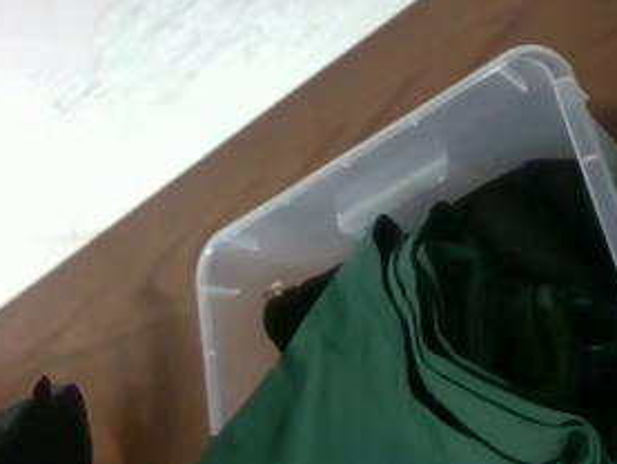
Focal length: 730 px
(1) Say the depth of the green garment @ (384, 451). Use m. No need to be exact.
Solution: roughly 0.35 metres
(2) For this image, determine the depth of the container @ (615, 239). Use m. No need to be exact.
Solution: roughly 0.30 metres
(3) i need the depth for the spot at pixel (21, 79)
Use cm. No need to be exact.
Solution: roughly 61 centimetres
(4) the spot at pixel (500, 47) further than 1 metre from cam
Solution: no
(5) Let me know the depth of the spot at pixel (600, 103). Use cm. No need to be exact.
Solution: roughly 44 centimetres
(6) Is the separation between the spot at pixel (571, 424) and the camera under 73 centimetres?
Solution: yes
